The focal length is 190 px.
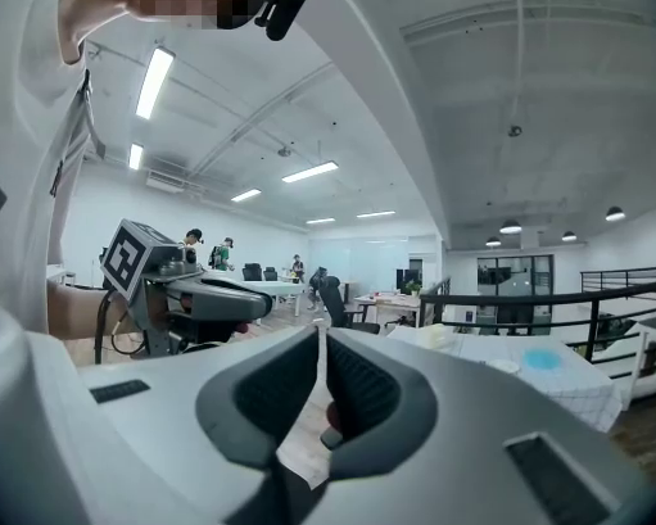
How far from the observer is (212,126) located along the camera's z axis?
2578mm

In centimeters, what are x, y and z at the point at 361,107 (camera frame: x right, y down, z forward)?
(55.0, -241.7, 243.3)

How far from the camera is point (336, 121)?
9.109 ft

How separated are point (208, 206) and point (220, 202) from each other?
35.7cm

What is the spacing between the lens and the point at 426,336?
43.12 inches

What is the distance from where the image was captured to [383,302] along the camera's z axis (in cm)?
274.0

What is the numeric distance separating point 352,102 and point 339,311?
3059 mm

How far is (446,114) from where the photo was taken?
2.138m

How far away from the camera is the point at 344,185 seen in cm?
540.9

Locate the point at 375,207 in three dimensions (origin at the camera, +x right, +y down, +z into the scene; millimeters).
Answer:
(1695, -1924, 6540)

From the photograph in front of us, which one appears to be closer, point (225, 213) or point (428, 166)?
point (428, 166)

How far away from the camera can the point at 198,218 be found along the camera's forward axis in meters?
4.611

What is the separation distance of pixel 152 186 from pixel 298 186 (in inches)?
160.44

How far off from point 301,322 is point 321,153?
3.670 meters

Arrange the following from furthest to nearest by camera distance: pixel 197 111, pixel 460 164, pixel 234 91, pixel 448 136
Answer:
pixel 460 164 > pixel 448 136 > pixel 197 111 > pixel 234 91

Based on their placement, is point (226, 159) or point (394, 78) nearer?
point (394, 78)

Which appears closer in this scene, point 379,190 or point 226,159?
point 226,159

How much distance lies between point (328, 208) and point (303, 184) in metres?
2.071

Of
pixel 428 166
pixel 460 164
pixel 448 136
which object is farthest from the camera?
pixel 460 164

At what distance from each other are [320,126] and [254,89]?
4.437 ft

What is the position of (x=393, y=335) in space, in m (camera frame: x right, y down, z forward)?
(0.469, 0.536, 1.354)

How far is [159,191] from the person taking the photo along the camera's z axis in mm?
3743

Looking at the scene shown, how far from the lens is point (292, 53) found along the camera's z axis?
140.4 centimetres
